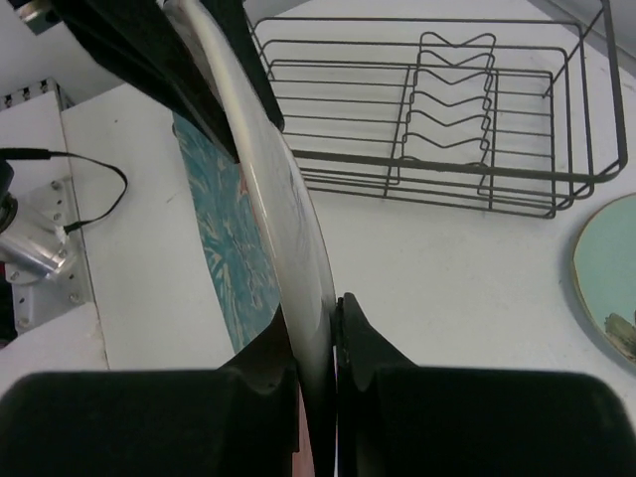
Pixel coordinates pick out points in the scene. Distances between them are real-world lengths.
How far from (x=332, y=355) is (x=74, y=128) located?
633 mm

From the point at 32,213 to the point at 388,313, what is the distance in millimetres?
401

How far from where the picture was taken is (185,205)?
1.560 ft

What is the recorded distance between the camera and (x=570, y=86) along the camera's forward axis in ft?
1.55

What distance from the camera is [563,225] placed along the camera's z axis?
39.4 centimetres

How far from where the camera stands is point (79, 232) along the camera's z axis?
0.48 m

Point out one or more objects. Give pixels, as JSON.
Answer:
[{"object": "cable", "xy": [100, 161]}]

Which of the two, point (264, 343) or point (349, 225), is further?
point (349, 225)

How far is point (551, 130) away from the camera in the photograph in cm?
44.7

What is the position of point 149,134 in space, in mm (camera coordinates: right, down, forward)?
(-241, -148, 541)

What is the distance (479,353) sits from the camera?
35.2cm

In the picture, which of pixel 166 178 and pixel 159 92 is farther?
pixel 166 178

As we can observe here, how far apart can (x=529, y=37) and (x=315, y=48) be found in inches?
11.48

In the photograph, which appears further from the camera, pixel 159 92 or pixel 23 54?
pixel 23 54

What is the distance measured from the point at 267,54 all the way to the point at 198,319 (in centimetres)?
39.9

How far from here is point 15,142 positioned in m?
0.57

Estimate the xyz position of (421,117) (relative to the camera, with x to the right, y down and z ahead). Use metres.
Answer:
(0.122, -0.152, 0.481)

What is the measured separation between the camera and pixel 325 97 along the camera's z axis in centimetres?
51.5
